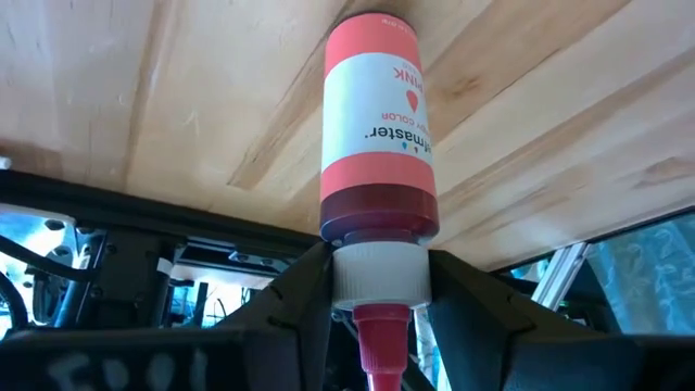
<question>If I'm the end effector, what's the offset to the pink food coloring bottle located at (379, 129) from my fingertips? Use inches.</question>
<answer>0.1 in to the left / 1.5 in up / 0.3 in forward</answer>
